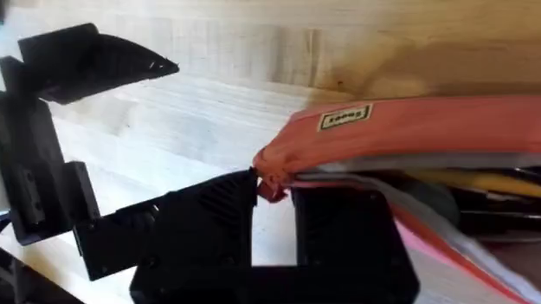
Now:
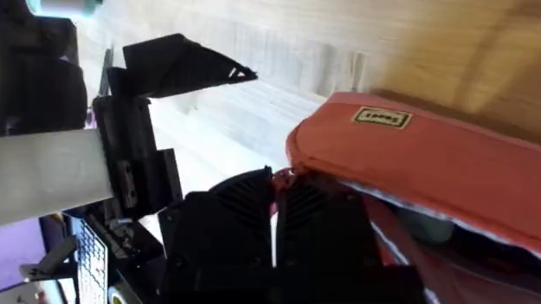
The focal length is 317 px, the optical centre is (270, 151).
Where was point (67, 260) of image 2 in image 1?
out of view
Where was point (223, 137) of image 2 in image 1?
[164, 153]
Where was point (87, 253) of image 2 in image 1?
out of view
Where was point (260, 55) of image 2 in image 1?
[203, 51]
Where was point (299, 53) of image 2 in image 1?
[248, 40]
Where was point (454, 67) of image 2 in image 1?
[418, 27]
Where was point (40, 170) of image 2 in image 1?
out of view
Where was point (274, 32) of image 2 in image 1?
[217, 22]
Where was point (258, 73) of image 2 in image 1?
[201, 71]
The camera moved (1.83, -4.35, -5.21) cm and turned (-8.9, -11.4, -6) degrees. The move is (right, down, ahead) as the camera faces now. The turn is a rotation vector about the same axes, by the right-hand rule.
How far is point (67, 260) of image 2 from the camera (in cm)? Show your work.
In image 1: out of view, so can't triangulate
Estimated depth ≈ 87.2 cm
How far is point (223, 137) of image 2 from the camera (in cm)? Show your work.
In image 1: (164, 153)
Lens distortion: small
Without the rotation = (164, 153) rotated by (8.9, 11.4, 6) degrees = (233, 97)
Disparity in y = 97 - 137 = -40 px
Pixels from centre = 97 - 151 = -54 px
Depth = (focal length * move down - pixels from centre * move ahead) / disparity = (317 * (-4.35) - (-54) * (-5.21)) / (-40) = (-1378.95 - 281.34) / (-40) = -1660.29 / (-40) = 41.5 cm
